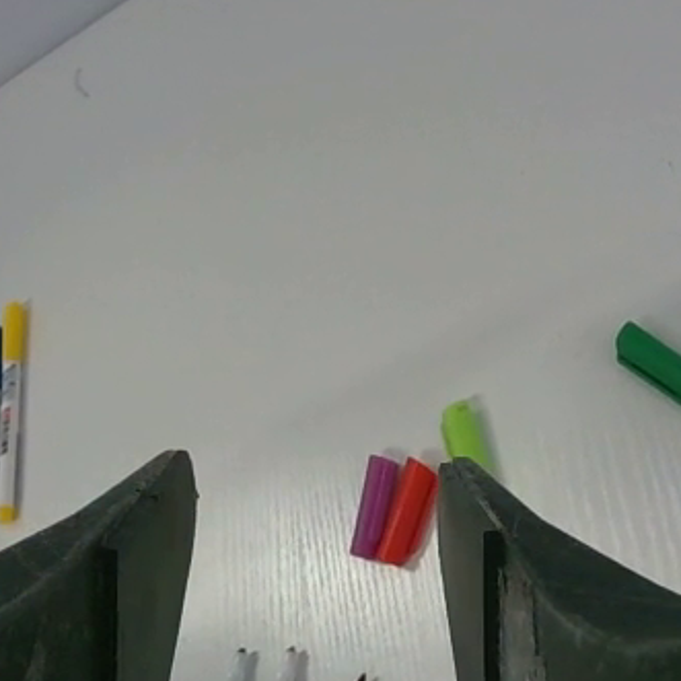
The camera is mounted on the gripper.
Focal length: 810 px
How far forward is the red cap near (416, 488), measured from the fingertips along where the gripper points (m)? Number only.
0.083
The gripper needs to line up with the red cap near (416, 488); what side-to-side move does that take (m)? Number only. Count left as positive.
-0.030
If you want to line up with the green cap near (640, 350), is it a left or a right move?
right
